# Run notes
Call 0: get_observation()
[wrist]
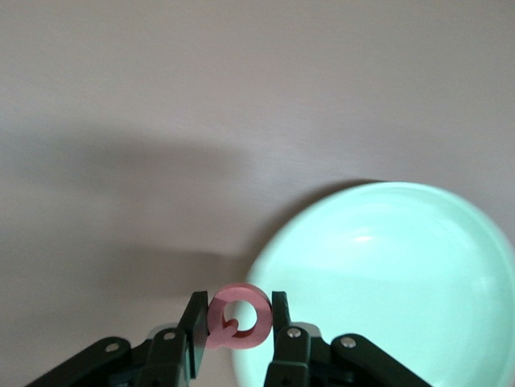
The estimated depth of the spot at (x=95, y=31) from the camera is 19 cm.
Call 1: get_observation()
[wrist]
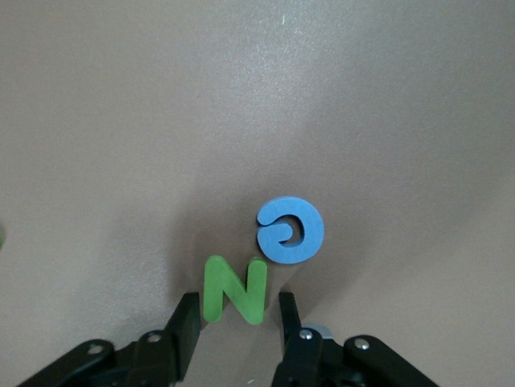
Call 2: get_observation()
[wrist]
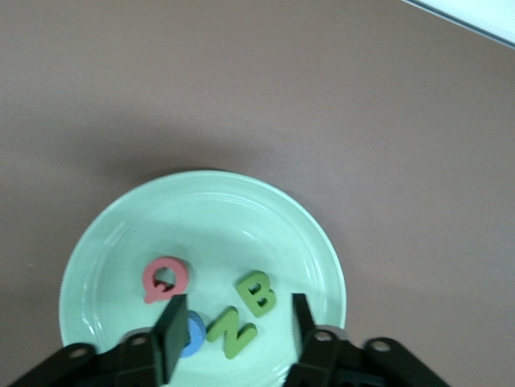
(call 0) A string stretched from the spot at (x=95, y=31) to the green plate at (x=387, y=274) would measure 25 cm.
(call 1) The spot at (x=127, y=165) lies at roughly 15 cm from the camera.
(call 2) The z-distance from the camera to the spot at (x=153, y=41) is 22 cm.
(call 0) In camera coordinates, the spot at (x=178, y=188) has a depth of 20 cm.
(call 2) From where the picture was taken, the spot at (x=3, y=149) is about 22 cm away.
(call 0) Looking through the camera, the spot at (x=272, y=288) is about 20 cm away.
